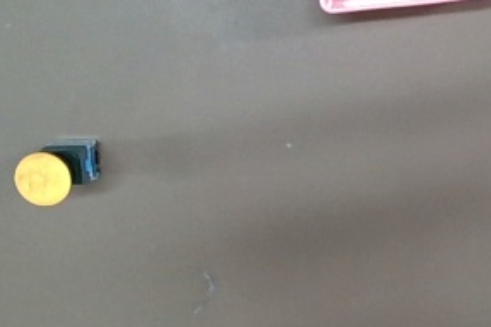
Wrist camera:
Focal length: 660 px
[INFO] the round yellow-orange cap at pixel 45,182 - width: 0.040 m
